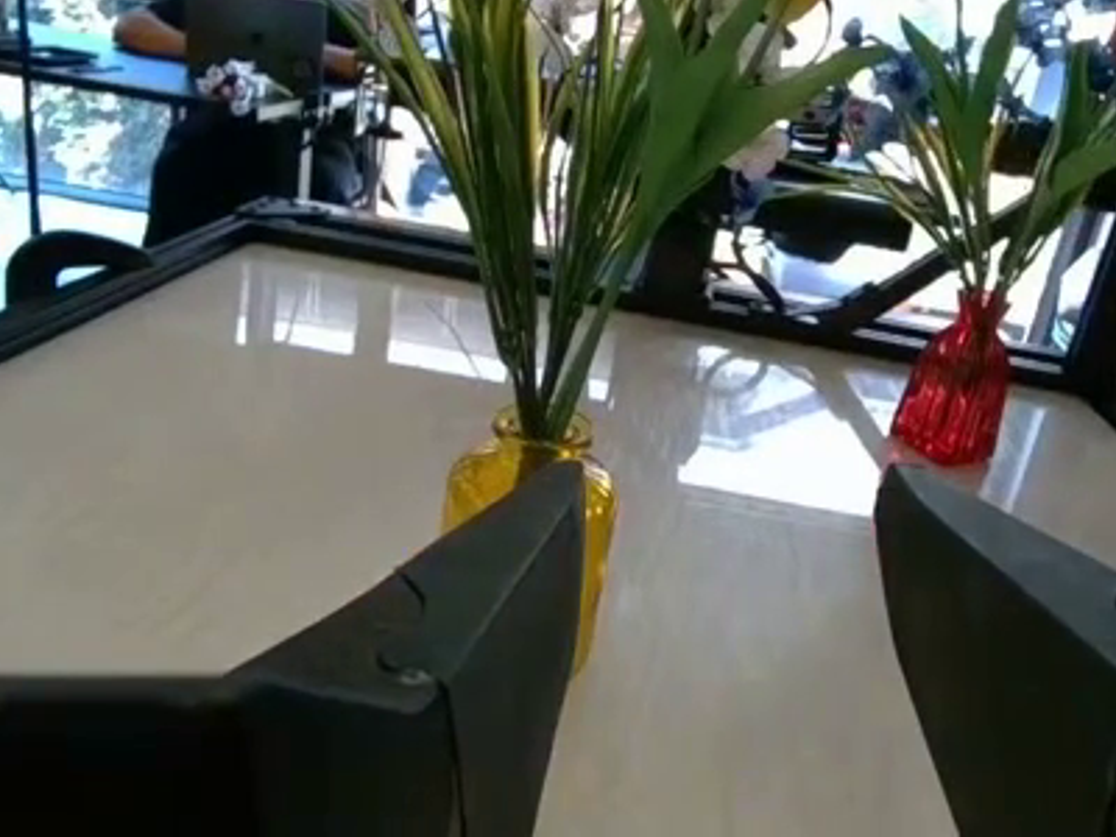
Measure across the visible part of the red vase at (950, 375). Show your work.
Physical size ≈ 6.0 cm
Edges: (915, 368), (1006, 386)
Apparent size = sqrt((1006 - 915)^2 + (386 - 368)^2) = 93 px
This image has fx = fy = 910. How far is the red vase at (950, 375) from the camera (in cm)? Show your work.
Depth = focal length * physical size / apparent size = 910 * 6.0 / 93 = 58.7 cm
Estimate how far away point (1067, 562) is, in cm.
7.6
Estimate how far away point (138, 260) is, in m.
0.654
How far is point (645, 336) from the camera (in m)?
0.765
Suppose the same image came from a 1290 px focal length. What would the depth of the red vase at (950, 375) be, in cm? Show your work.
Depth = focal length * physical size / apparent size = 1290 * 6.0 / 93 = 83.2 cm
